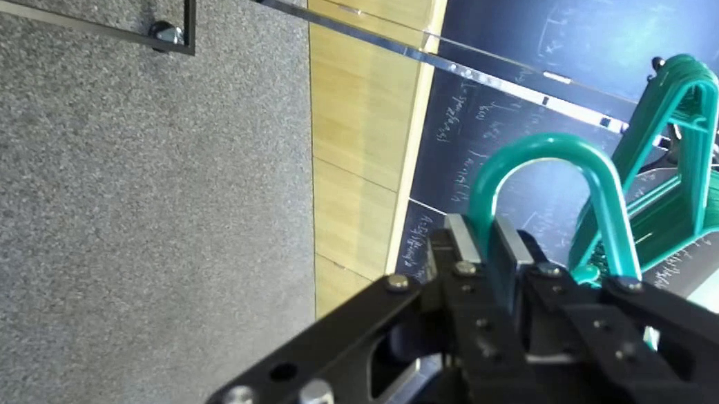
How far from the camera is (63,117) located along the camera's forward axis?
141.5 centimetres

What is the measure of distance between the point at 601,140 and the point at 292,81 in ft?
5.018

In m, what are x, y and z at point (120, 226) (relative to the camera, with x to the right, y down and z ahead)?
(-0.883, 0.091, 1.809)

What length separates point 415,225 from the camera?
303.4cm

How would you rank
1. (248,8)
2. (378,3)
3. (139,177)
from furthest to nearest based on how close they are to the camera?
(378,3) > (248,8) > (139,177)

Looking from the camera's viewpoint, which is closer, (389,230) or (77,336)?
(77,336)

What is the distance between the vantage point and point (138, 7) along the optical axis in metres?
1.473

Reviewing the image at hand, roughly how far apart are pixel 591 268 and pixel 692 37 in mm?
1323

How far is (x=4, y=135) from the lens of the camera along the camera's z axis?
50.93 inches

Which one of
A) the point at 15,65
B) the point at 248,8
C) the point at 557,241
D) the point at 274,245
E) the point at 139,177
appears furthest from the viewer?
the point at 274,245

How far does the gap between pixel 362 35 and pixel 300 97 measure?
1433 mm

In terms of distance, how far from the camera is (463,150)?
96.52 inches

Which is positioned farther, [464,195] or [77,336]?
[464,195]

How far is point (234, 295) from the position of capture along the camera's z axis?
9.443 ft

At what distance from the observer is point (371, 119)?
8.575 feet

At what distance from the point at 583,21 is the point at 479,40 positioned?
416 mm

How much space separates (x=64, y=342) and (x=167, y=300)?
20.32 inches

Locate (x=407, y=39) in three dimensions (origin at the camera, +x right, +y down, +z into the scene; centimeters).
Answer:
(22.0, -74.8, 214.0)

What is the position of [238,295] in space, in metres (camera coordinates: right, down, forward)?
(-0.730, 0.565, 2.936)

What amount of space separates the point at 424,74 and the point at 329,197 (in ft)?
4.218

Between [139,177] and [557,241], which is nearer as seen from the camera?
[139,177]

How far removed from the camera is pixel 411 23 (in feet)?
6.814

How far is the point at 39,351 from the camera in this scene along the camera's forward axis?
1719 millimetres
